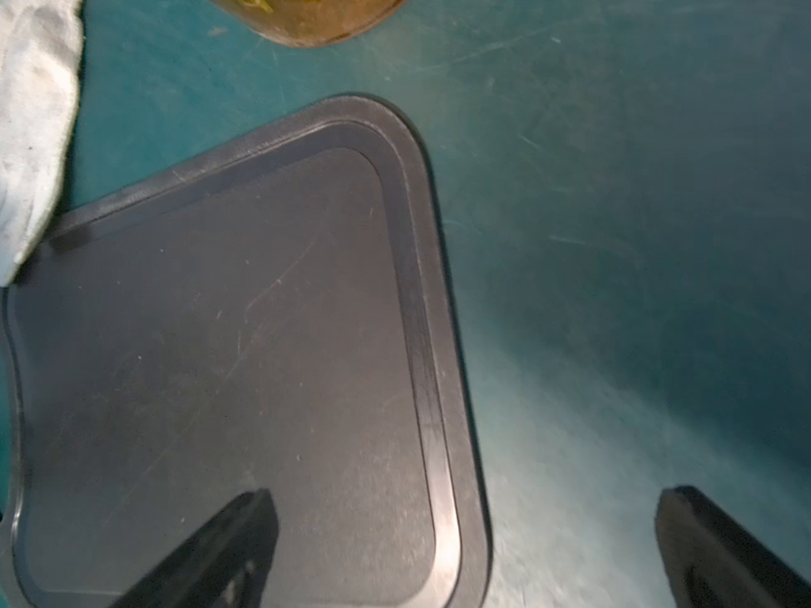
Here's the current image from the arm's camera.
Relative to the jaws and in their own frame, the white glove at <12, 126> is 0.269 metres left, 0.063 metres up and 0.198 metres forward.
